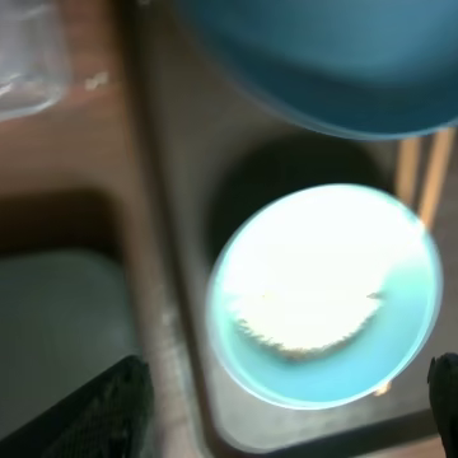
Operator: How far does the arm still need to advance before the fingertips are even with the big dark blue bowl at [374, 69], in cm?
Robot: 17.4 centimeters
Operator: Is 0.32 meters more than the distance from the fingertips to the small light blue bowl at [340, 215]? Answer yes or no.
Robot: yes
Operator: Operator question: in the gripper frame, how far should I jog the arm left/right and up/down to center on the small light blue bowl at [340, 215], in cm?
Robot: right 3.0 centimeters, then down 2.4 centimeters
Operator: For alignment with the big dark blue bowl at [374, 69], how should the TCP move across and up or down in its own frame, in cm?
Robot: right 4.8 centimeters, then up 5.1 centimeters
